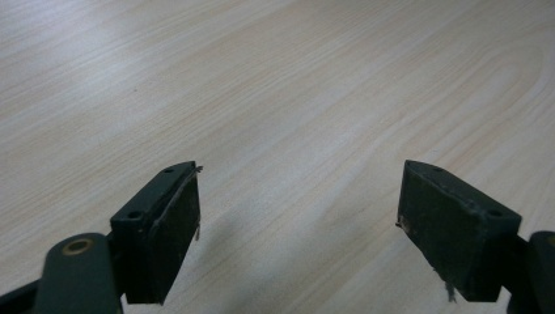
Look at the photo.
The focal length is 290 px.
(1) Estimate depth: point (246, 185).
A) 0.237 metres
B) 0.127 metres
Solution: B) 0.127 metres
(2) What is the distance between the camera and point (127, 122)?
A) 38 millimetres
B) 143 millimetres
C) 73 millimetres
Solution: B) 143 millimetres
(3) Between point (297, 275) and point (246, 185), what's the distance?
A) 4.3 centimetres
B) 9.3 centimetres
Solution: A) 4.3 centimetres
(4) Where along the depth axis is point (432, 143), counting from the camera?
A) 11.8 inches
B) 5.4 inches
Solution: B) 5.4 inches
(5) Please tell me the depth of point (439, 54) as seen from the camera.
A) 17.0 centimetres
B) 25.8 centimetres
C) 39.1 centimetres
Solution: A) 17.0 centimetres
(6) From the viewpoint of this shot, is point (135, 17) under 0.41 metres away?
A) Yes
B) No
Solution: A) Yes
